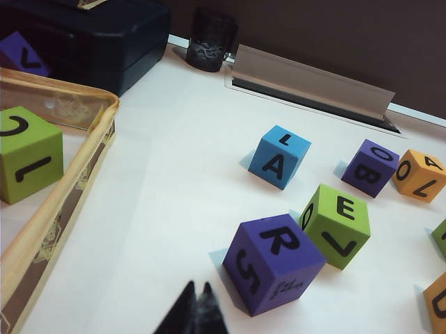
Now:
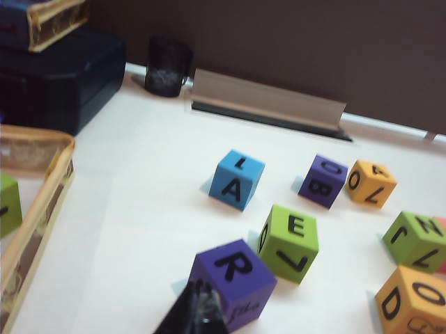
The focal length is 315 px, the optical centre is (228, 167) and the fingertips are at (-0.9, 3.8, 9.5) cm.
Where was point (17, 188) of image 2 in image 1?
[61, 138]
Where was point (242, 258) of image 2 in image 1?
[289, 233]
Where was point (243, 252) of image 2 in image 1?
[289, 227]
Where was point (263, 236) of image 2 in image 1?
[306, 216]
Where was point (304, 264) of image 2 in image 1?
[351, 250]
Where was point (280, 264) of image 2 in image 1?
[325, 246]
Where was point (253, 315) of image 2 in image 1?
[294, 295]
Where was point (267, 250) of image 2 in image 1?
[313, 229]
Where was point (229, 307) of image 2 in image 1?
[275, 280]
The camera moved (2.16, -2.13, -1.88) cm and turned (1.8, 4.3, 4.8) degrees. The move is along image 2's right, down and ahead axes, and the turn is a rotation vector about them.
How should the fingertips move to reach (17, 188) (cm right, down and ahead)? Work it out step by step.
Match in image 1: (61, 138)
Lens distortion: small
Without the rotation = (61, 138) rotated by (-1.8, -4.3, -4.8) degrees = (28, 163)
Disparity in y = 163 − 188 = -25 px
Pixels from centre = 163 − 167 = -4 px
Depth = (focal length × move down − pixels from centre × move ahead) ÷ disparity = (315 × (-2.13) − (-4) × (-1.88)) ÷ (-25) = (-670.95 − 7.52) ÷ (-25) = -678.47 ÷ (-25) = 27.1 cm
Right of the camera ≈ -18.0 cm
Down from the camera ≈ 1.7 cm
From the fingertips = (right, down, depth) − fingertips = (-18.0, 1.7, 27.1) − (-0.9, 3.8, 9.5) = (-17.1, -2.1, 17.6) cm
Between the fingers? no
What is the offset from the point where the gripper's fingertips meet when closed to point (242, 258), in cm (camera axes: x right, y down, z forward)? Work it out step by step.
Match in image 1: (289, 233)
Lens distortion: small
Without the rotation = (289, 233) rotated by (-1.8, -4.3, -4.8) degrees = (271, 238)
Disparity in x = 271 − 242 = 29 px
Pixels from centre = 271 − 228 = 43 px
Depth = (focal length × move right − pixels from centre × move ahead) ÷ disparity = (315 × 2.16 − 43 × (-1.88)) ÷ 29 = (680.4 − (-80.84)) ÷ 29 = 761.24 ÷ 29 = 26.2 cm
Right of the camera = (x − centre x) × depth ÷ focal length = (242 − 228) × 26.2 ÷ 315 = 1.2 cm
Down from the camera = (y − centre y) × depth ÷ focal length = (258 − 167) × 26.2 ÷ 315 = 7.6 cm
From the fingertips = (right, down, depth) − fingertips = (1.2, 7.6, 26.2) − (-0.9, 3.8, 9.5) = (2.1, 3.8, 16.7) cm
Between the fingers? no
